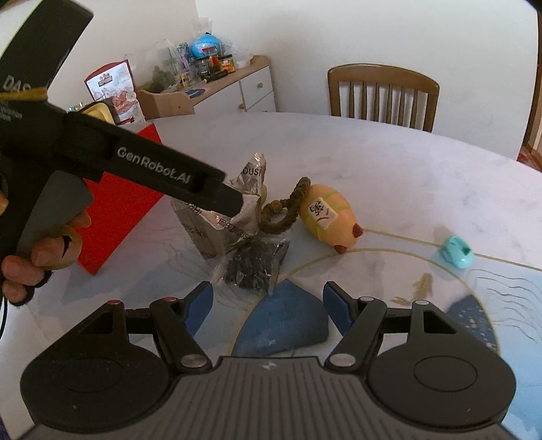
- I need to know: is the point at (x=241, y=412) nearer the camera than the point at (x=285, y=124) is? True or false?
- True
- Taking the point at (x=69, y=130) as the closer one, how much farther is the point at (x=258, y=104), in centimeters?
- The point at (x=258, y=104) is 91.5 centimetres farther back.
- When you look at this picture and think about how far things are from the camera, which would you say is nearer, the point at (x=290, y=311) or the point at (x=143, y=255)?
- Pretty sure it's the point at (x=290, y=311).
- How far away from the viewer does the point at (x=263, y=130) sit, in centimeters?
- It's roughly 47.6 centimetres from the lens.
